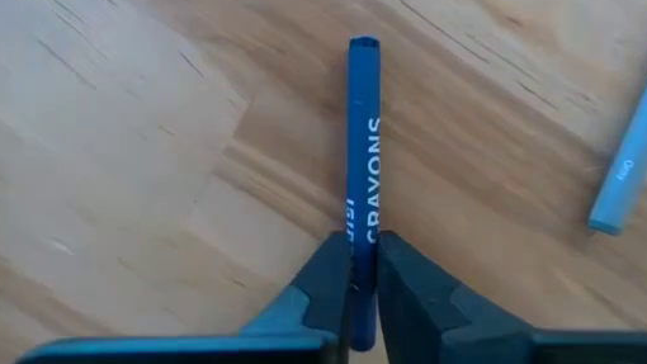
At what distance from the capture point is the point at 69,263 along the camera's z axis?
0.11 meters

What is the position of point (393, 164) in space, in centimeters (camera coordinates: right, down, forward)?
(1.8, -0.5, 10.5)

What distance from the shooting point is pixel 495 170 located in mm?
105

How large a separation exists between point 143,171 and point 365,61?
62mm

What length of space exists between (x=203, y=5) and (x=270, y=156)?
4.0 centimetres

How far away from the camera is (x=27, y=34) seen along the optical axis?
9.9 cm

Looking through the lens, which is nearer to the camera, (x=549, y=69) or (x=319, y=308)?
(x=319, y=308)

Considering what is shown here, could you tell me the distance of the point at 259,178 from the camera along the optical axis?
0.344 feet

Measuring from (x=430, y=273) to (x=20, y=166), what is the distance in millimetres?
103

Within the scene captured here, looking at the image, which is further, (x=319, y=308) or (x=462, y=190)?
(x=462, y=190)

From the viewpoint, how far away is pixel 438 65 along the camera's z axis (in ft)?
0.33

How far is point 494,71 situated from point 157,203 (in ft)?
0.30

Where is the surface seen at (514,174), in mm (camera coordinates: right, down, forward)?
(49, -2, 105)

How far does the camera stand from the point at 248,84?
101 mm

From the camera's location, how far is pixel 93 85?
0.10m

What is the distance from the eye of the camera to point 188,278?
108 millimetres

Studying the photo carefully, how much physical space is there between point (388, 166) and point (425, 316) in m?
0.05

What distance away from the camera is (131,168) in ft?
0.34

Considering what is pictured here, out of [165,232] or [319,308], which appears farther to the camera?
[165,232]

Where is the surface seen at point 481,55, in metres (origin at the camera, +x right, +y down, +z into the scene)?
(0.039, -0.032, 0.101)

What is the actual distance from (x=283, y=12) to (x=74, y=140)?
0.06m
